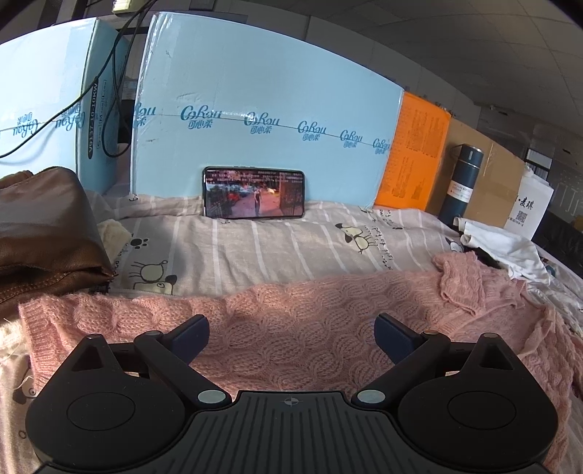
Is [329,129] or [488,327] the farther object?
[329,129]

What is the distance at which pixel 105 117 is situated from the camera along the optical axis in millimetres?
299

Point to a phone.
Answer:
(254,192)

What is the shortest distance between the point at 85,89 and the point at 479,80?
5358 millimetres

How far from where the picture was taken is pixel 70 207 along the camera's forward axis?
0.514 feet

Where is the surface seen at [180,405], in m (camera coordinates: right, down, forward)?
(-0.027, 0.037, 0.054)

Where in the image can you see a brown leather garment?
(40,233)

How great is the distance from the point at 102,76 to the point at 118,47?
48 millimetres

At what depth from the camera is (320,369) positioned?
156 millimetres

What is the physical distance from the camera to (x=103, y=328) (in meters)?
0.125

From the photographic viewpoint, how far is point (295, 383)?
0.141 meters

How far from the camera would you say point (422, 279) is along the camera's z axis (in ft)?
0.922

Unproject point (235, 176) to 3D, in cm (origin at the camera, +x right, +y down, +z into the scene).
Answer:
(-7.6, -10.0, 35.3)

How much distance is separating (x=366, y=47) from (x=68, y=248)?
483.6 cm

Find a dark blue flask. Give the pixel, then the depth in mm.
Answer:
(461, 182), 566 mm

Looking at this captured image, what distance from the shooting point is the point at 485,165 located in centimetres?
62.2

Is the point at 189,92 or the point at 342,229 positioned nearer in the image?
the point at 189,92

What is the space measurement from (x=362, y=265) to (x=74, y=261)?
280mm

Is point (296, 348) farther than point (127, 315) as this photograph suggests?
Yes

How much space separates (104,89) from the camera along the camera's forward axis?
262 millimetres

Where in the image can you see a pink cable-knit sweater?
[292,328]

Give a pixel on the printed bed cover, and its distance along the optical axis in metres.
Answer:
[255, 252], 0.287 metres
